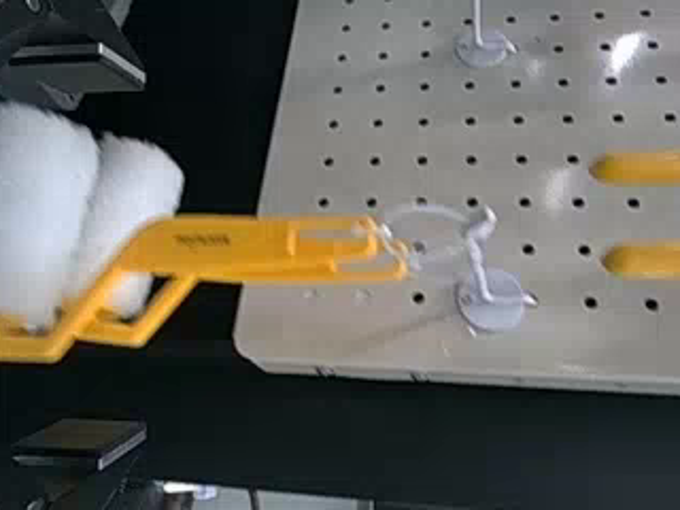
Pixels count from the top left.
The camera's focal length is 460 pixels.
Going by depth from the camera, is the surface at <160, 379> the nearer one relative to the surface at <86, 251>?
no
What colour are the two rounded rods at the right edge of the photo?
The two rods are yellow-orange.
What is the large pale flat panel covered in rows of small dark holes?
A pegboard
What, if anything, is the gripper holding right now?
The gripper isn't holding anything; its dark jaws are open.
How far off is the surface at <18, 109> from the white hook near <487, 296>?
21.2 centimeters
Which is further into the scene, the paint roller near <69, 213> or the white hook near <487, 296>?
the white hook
